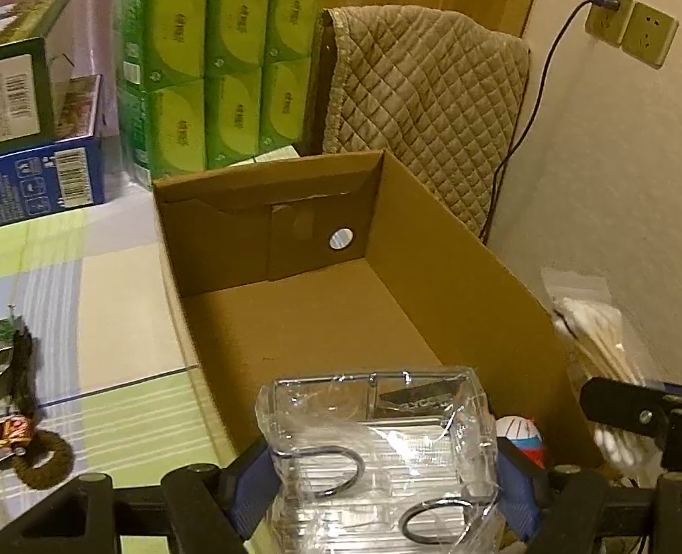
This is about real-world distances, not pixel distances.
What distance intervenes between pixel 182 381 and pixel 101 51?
4.220ft

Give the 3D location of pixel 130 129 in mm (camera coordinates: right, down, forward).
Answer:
(-253, -179, 548)

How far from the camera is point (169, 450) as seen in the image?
342 millimetres

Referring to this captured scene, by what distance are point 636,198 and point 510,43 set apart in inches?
13.94

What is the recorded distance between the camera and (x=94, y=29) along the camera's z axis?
1200mm

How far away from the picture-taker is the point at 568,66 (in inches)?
30.44

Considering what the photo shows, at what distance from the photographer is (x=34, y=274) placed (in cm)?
45.4

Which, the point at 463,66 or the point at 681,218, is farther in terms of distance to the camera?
the point at 463,66

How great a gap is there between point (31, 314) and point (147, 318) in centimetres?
12.4

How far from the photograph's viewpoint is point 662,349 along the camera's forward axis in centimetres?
69.9

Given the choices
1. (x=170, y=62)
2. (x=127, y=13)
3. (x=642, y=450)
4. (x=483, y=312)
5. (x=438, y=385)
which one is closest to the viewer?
(x=438, y=385)

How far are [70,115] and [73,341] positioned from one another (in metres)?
0.30

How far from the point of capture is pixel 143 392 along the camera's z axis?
37.8cm

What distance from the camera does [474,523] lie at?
4.66 inches

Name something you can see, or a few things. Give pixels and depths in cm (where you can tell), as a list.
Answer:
- cardboard box (360,302): 48.2 cm
- checked cloth (85,275): 46.4 cm
- small toy car (1,442): 29.0 cm
- red-and-white toy (524,436)
- box stand green tissue packs (219,66): 54.3 cm

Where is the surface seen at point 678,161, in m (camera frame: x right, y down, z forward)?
(0.499, -0.187, 0.618)

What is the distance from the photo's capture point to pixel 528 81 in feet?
2.84

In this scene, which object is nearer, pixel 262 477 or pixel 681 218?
pixel 262 477
